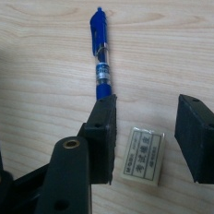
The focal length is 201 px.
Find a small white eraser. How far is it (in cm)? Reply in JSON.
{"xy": [141, 155], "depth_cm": 12.0}
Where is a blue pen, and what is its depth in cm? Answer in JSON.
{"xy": [100, 62], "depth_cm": 16.3}
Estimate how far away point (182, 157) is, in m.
0.13
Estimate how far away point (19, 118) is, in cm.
16.0
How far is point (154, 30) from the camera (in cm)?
18.3
